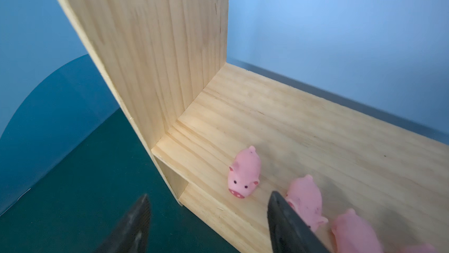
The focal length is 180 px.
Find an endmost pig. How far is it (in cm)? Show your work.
Pixel: (244, 173)
Edge pixels: (229, 170), (260, 173)
Apparent span = sqrt((260 - 229)**2 + (173 - 170)**2) = 31 px
Actual span ~ 3.2 cm
Depth = focal length * actual span / apparent span = 180 * 3.2 / 31 = 18.6 cm
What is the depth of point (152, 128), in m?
0.212
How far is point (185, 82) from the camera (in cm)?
23.6
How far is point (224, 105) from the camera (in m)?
0.266
